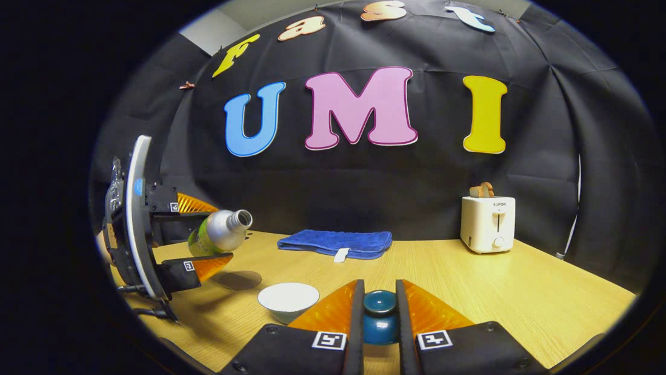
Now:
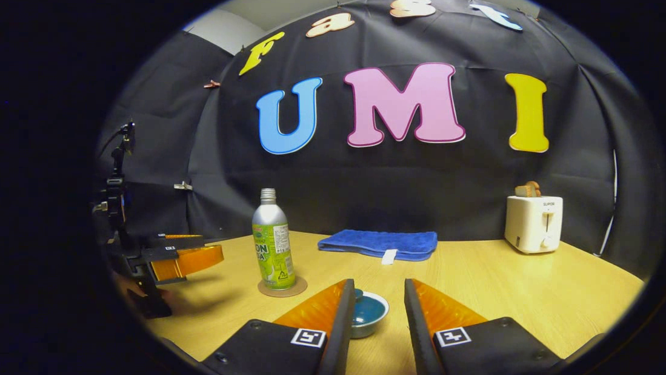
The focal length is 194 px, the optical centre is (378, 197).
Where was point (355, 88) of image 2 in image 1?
[315, 93]
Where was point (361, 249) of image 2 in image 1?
[317, 247]
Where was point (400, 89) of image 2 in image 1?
[357, 93]
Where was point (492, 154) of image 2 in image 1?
[446, 155]
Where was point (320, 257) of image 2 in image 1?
[278, 255]
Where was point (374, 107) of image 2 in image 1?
[331, 111]
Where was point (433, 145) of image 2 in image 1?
[386, 148]
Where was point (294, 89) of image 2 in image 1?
[259, 93]
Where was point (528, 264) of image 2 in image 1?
[480, 263]
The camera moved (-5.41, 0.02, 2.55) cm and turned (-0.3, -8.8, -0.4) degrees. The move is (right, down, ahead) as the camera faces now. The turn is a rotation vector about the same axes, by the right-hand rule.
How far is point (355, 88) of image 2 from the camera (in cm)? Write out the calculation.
Same point in image 1: (315, 93)
Lens distortion: too large to triangulate
Depth: about 58.6 cm
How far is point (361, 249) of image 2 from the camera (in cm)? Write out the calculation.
Same point in image 1: (317, 247)
Lens distortion: too large to triangulate
Depth: about 55.5 cm
